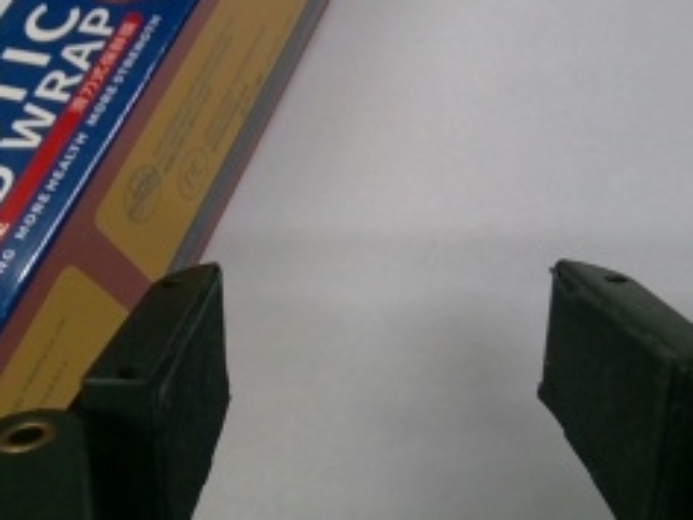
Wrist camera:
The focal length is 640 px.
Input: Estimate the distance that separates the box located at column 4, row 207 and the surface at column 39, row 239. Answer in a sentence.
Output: They're about 1.3 cm apart.
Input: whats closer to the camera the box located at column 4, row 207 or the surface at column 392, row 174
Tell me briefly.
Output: Looks like the box located at column 4, row 207.
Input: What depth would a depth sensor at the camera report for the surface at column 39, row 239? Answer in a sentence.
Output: Its depth is about 12.2 cm.
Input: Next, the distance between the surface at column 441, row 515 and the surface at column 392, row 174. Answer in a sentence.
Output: It comes to 9.0 cm.
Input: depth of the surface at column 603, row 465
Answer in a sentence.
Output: That's 8.5 cm.
